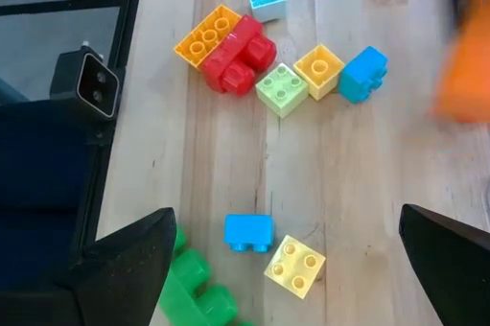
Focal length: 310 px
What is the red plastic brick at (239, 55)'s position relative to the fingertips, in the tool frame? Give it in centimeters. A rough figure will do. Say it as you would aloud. three centimetres left / five centimetres up / nineteen centimetres forward
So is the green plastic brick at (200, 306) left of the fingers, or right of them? left
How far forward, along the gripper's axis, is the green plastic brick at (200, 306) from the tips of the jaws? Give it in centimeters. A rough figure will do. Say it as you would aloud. seven centimetres
